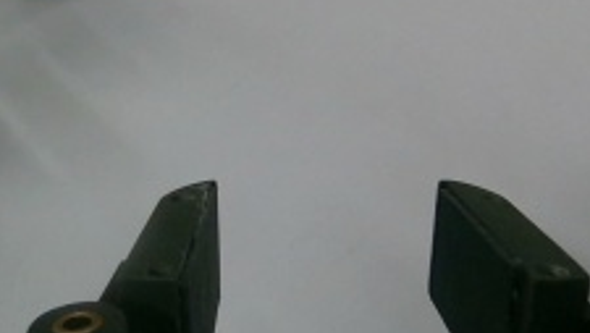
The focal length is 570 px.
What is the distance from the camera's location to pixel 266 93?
273 millimetres

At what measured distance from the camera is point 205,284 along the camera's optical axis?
8.6cm

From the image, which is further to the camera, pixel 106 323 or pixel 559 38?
pixel 559 38

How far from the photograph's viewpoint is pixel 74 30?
338 mm

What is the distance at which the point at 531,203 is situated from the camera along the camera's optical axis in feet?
0.686

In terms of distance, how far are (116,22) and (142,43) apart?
0.033 metres

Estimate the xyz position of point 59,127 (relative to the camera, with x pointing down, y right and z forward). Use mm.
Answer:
(-19, -117, 281)

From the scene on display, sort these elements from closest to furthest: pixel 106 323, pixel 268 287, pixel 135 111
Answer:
pixel 106 323, pixel 268 287, pixel 135 111

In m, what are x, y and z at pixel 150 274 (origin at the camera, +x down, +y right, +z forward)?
(0.014, -0.018, 0.072)

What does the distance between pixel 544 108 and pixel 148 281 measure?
8.27 inches

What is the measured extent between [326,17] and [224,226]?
137mm

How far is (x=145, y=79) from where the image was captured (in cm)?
29.5

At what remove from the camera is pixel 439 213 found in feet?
0.321

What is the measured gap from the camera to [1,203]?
253 mm

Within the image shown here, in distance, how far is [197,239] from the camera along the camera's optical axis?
0.271 feet

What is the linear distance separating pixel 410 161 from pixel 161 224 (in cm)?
16.0

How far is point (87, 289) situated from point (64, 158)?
7.8 cm

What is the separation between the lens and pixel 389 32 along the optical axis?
0.287m

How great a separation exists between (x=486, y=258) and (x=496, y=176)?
14.8 cm

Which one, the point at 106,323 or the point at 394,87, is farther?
the point at 394,87

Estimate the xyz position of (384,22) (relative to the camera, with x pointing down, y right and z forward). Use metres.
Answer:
(-0.073, 0.045, 0.294)

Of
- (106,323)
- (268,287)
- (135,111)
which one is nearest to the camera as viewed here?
(106,323)
